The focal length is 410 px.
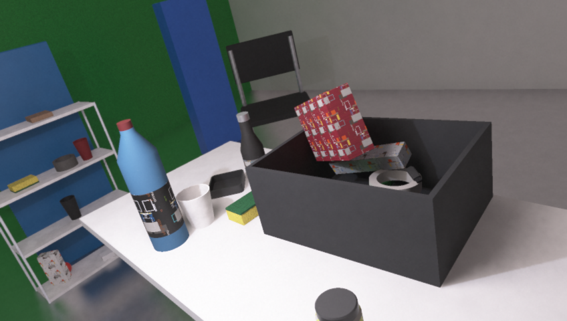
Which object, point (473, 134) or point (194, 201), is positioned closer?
point (473, 134)

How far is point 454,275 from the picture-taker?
68.5 cm

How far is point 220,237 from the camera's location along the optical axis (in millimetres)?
957

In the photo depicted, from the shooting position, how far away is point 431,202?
605mm

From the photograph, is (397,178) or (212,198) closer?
(397,178)

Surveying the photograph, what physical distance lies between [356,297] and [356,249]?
0.223m

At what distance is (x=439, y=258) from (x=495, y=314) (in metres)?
0.107

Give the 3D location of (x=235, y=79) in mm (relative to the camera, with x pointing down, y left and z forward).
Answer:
(-511, 303, 2587)

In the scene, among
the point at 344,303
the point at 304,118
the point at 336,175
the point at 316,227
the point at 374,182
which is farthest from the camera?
the point at 336,175

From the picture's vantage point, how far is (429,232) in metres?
0.631

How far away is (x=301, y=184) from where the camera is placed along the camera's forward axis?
0.771 m

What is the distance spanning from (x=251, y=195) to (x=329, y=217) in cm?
32.0

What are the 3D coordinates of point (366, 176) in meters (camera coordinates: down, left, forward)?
(0.042, -0.212, 1.046)

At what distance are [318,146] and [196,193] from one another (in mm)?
342

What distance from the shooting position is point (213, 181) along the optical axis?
1.228 m

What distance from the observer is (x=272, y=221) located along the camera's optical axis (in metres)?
0.885

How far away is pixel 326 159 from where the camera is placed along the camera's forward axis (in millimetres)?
926
